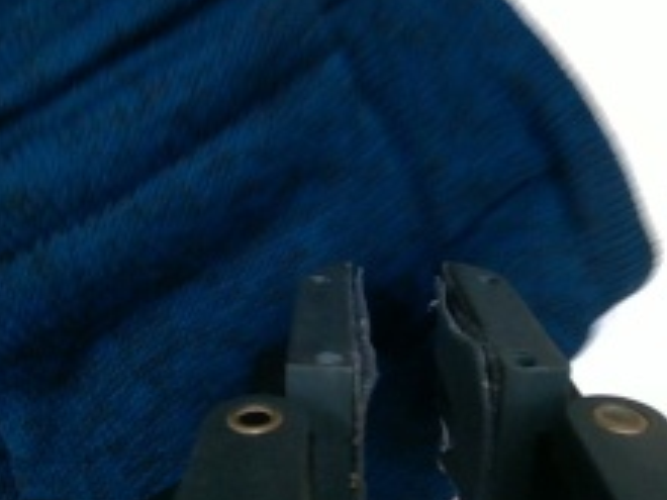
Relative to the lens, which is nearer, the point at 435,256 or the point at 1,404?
the point at 1,404

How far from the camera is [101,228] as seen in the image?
11.7 centimetres

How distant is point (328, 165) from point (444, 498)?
0.198ft

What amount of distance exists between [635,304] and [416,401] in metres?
0.07

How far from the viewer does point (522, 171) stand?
121 mm

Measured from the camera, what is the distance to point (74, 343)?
98 mm

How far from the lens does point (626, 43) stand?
160 millimetres

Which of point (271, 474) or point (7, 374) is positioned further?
point (7, 374)

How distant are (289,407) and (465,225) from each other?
59mm

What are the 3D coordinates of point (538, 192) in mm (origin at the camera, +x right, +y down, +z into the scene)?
(37, -10, 120)

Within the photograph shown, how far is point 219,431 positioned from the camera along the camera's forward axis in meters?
0.07

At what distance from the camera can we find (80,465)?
9.5cm

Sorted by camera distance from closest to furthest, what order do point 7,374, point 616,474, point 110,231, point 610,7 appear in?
point 616,474 < point 7,374 < point 110,231 < point 610,7

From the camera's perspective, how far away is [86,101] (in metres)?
0.10

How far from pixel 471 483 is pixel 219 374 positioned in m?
0.04

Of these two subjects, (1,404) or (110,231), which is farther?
(110,231)

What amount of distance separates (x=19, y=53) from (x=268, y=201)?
0.04 meters

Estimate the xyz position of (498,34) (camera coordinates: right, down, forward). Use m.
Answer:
(0.031, -0.041, 0.126)

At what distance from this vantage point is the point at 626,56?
6.27 inches

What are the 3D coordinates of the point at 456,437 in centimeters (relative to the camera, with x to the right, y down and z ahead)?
(1.6, 2.5, 8.6)

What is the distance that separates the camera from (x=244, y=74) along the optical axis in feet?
0.35

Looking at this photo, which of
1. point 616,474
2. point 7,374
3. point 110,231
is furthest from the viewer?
point 110,231
